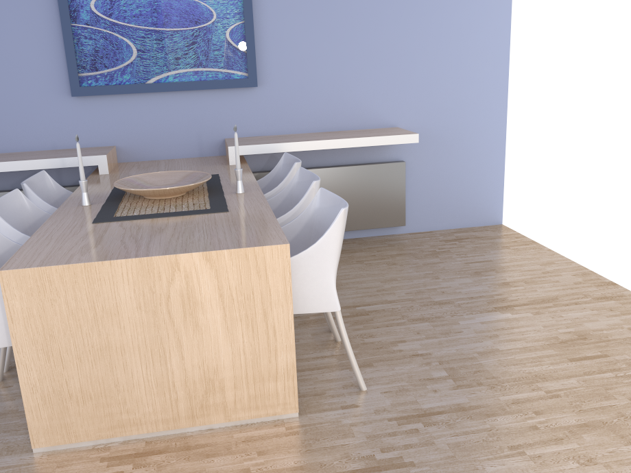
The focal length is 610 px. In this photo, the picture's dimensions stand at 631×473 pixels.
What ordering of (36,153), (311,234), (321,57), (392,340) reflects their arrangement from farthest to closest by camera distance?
(321,57)
(36,153)
(392,340)
(311,234)

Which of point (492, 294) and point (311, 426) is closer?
point (311, 426)

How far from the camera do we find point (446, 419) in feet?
7.75

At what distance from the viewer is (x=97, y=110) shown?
164 inches

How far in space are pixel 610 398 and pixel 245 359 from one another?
147 cm

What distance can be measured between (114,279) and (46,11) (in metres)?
2.65

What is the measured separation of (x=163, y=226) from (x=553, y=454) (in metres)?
1.71

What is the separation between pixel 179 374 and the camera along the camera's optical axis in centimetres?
227

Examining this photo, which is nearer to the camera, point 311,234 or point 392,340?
point 311,234

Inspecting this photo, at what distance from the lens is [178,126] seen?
4288mm

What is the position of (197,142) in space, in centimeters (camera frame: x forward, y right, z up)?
(434, -85, 68)

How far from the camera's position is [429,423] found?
2339 mm

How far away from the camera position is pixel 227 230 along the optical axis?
7.94ft

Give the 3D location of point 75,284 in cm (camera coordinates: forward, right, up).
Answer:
(211, -84, -17)

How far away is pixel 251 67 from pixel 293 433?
272 centimetres

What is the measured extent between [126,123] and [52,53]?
642mm

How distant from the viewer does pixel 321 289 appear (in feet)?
8.06

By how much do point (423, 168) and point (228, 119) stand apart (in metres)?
1.54

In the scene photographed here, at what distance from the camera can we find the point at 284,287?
2.26 m

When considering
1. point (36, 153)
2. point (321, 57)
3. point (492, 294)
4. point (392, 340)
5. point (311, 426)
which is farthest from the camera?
point (321, 57)

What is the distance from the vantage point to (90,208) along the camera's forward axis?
2906 millimetres

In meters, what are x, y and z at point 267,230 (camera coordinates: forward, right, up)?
(2.40, -0.19, 0.02)

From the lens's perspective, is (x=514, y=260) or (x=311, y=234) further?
(x=514, y=260)
